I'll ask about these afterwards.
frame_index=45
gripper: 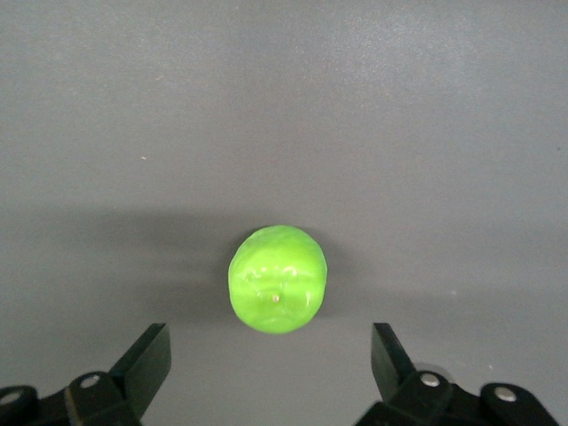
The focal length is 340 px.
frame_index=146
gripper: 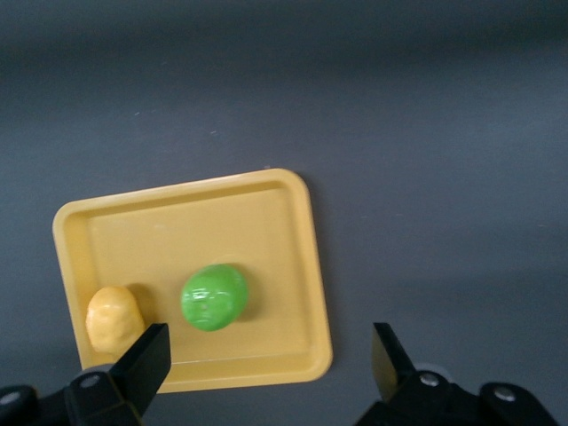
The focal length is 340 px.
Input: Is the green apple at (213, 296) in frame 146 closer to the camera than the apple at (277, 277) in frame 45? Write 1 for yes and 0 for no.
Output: 0
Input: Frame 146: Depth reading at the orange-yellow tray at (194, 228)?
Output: approx. 443 mm
